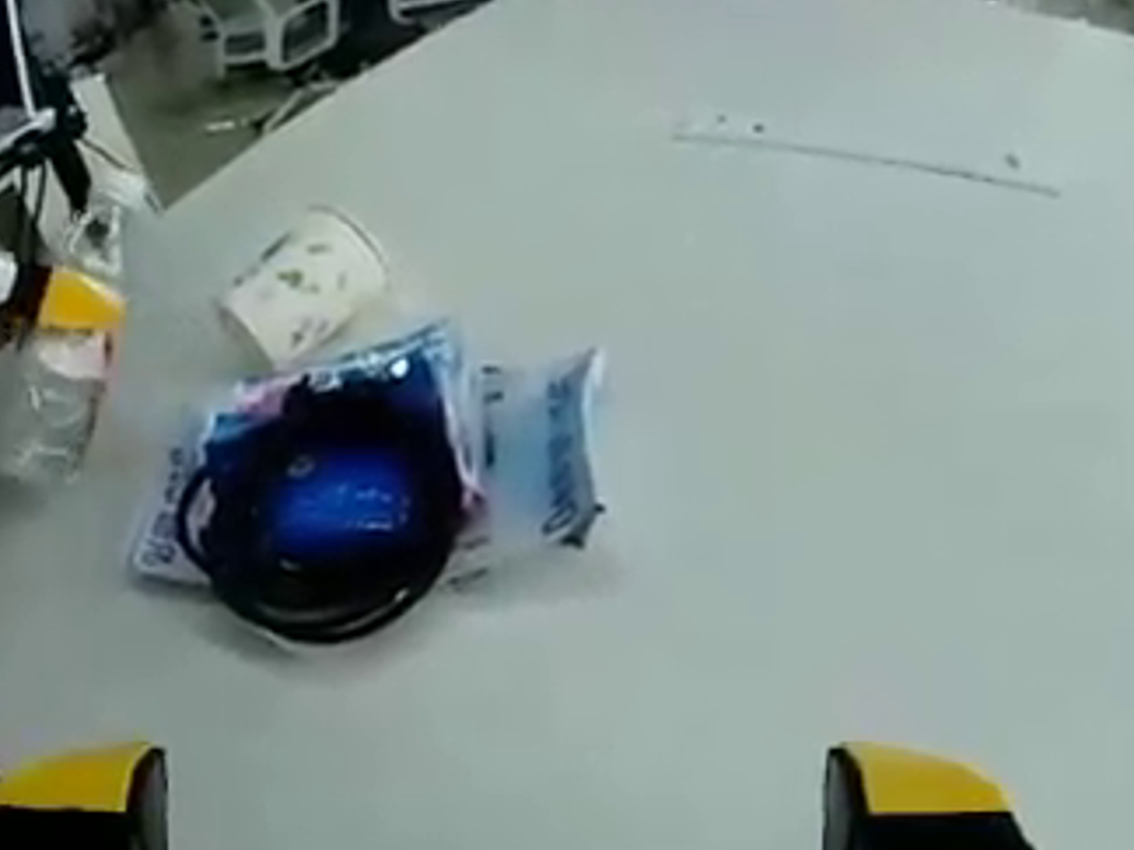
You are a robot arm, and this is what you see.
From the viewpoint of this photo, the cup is 0.370 metres away.
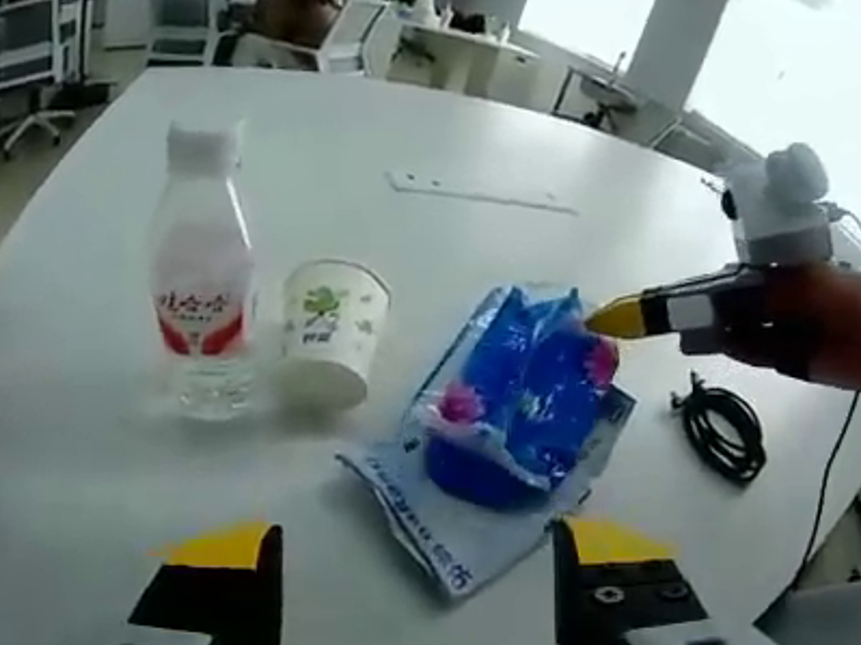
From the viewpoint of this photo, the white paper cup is 0.271 metres away.
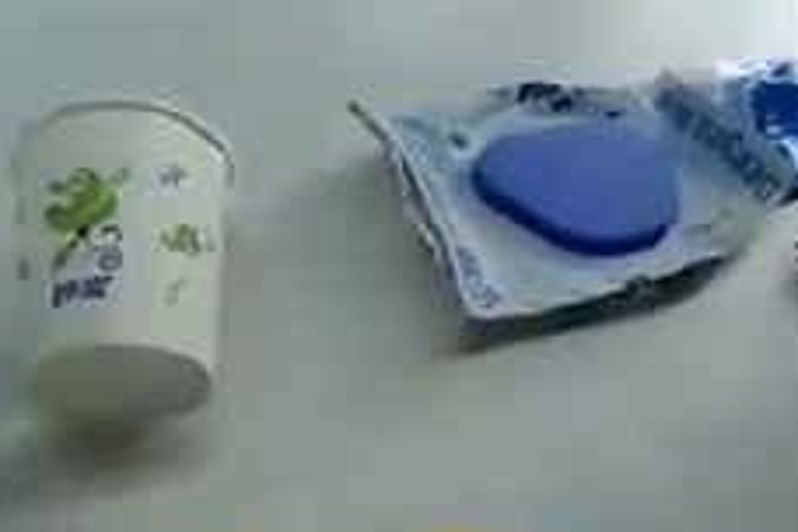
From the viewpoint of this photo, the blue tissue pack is 0.298 metres away.
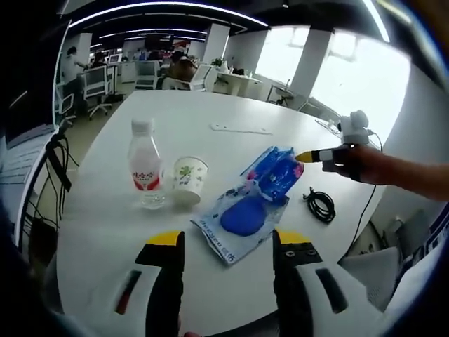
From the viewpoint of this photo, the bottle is 0.175 metres away.
